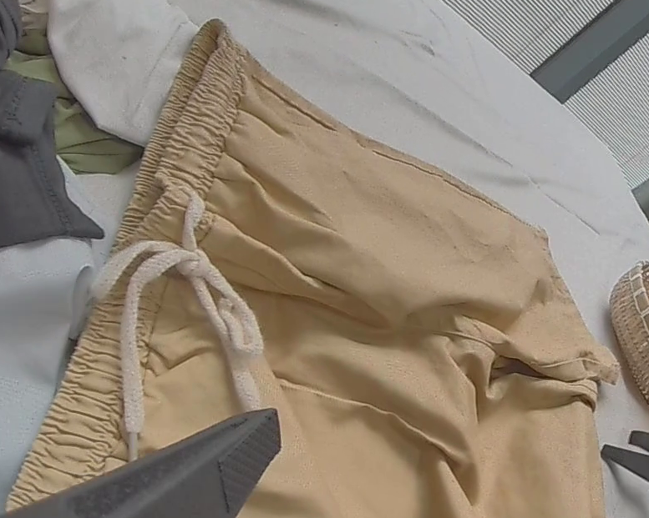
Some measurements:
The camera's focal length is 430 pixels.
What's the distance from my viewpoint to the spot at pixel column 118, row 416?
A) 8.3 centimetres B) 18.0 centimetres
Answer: B) 18.0 centimetres
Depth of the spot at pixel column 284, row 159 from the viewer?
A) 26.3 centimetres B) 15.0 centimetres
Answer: A) 26.3 centimetres
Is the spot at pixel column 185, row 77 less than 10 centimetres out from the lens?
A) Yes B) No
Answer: B) No
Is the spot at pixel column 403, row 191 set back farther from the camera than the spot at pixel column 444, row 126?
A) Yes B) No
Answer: B) No
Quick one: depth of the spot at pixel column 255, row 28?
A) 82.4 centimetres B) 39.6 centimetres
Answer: B) 39.6 centimetres
